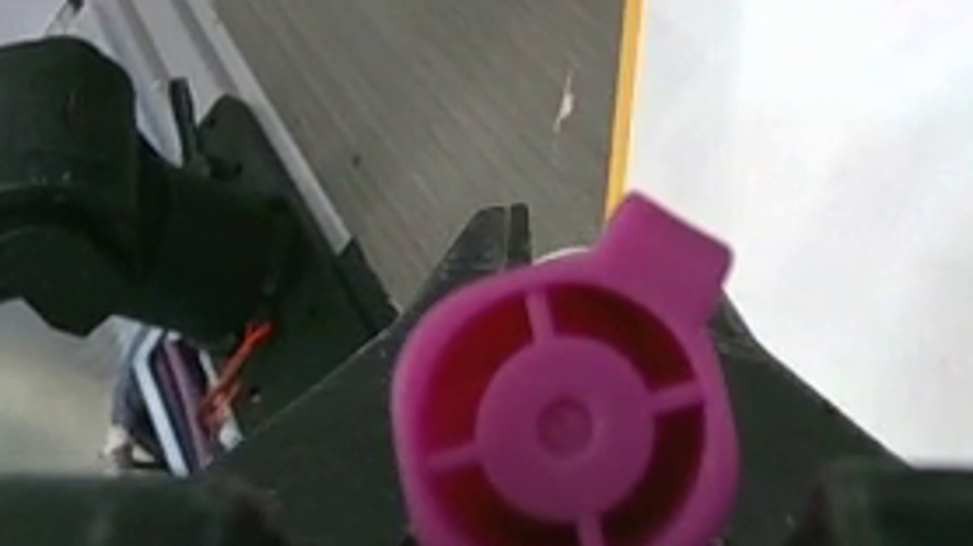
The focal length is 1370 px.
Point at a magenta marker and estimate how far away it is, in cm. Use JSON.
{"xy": [558, 390], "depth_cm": 6.7}
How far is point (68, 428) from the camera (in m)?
0.625
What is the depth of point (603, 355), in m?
0.068
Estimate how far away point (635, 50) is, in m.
0.337
